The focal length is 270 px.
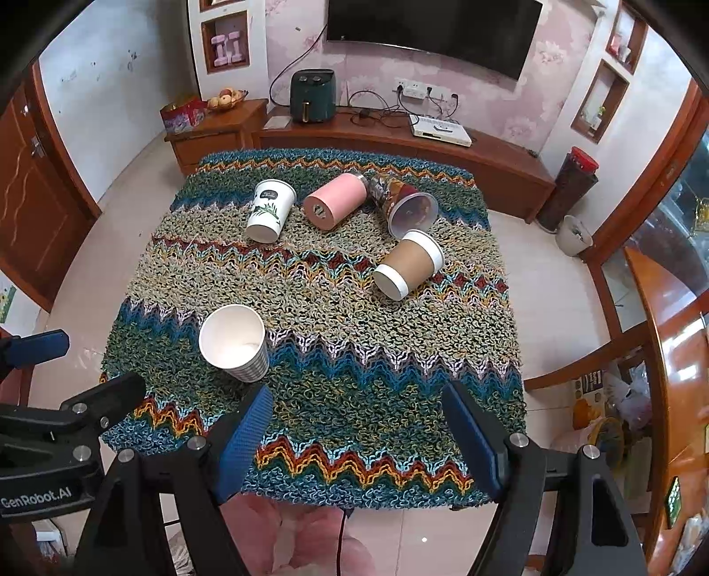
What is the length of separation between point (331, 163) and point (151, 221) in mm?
1465

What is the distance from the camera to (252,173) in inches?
19.53

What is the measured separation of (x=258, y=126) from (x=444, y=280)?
138.3 cm

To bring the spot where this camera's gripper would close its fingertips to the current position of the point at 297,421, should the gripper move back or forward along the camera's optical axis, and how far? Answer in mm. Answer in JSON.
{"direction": "forward", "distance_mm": 174}

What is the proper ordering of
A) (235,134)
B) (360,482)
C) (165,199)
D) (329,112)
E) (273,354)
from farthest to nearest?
(165,199), (329,112), (235,134), (273,354), (360,482)

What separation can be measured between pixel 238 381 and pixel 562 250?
1.95m

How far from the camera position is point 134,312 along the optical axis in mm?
343

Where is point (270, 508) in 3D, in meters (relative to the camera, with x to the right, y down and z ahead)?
(-0.273, 0.608, 0.655)

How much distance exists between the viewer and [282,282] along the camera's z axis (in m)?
0.38

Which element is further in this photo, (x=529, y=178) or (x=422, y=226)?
(x=529, y=178)

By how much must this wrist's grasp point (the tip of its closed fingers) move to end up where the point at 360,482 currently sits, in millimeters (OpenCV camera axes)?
(0, 161, 145)

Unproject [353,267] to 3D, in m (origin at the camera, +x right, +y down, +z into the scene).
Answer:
(-0.008, -0.067, 0.399)

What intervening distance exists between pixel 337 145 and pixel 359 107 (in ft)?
1.37

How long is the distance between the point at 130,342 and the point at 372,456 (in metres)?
0.40

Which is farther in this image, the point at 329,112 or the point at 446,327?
the point at 329,112

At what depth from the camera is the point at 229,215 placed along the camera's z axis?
44.0cm

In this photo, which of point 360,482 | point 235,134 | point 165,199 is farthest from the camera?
point 165,199

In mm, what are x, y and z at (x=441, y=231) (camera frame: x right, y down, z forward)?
(145, -142, 452)

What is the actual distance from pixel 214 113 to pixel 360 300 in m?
1.50

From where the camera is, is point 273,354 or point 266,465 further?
point 273,354

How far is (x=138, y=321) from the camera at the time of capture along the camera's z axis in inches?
13.28

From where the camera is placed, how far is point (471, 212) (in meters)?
0.49

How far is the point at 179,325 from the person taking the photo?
1.125ft

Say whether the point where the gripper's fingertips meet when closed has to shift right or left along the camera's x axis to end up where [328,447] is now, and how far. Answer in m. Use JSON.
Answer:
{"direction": "left", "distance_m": 0.037}

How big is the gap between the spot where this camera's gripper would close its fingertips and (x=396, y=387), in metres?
0.21

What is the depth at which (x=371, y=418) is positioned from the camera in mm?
310

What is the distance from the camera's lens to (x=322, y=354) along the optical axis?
0.34 meters
